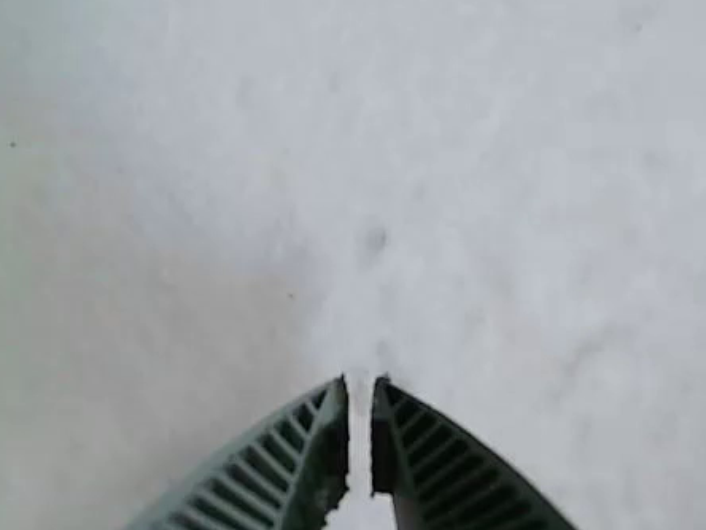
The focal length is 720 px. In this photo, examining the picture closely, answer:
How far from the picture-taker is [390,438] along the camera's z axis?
0.11m

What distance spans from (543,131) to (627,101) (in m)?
0.02

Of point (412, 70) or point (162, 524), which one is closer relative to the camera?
point (162, 524)

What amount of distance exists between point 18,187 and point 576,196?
0.418 feet

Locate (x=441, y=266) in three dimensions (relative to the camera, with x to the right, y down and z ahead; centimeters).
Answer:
(2.0, 0.0, 16.2)

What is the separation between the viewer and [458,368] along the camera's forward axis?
0.16 metres

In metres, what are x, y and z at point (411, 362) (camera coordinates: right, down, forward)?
(0.013, 0.022, 0.159)

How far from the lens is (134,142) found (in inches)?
6.65

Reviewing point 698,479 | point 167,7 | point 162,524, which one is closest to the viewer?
point 162,524

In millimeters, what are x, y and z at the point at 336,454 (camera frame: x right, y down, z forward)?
(-3, 31, 116)

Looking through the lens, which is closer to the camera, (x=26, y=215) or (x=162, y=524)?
(x=162, y=524)

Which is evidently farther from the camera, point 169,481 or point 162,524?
point 169,481

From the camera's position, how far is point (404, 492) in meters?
0.10

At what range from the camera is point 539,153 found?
0.17 meters

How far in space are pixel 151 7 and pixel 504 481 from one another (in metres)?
0.14

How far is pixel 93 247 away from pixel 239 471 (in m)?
0.08

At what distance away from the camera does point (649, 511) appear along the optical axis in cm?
15.2

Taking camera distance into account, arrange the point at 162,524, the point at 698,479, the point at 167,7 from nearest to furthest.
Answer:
the point at 162,524, the point at 698,479, the point at 167,7

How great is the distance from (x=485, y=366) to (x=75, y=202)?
0.328 ft

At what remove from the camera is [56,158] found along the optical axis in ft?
0.55

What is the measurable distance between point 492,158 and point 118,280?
8.9 centimetres

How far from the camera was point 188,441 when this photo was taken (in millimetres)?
158

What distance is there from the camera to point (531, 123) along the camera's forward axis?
0.17 meters
